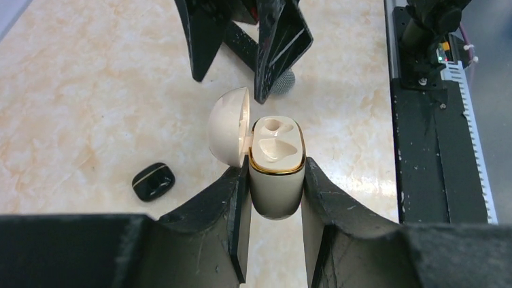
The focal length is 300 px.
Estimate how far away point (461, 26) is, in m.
0.574
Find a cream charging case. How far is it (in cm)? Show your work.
Location: (273, 143)
Edges: (221, 96), (300, 197)
Size in pixels = √((300 - 221)² + (197 - 96)²) = 128 px
Physical size ≈ 5.0 cm
Depth = focal length · physical size / size in pixels = 300 · 5.0 / 128 = 11.7 cm
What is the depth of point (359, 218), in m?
0.074
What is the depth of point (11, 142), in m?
0.437
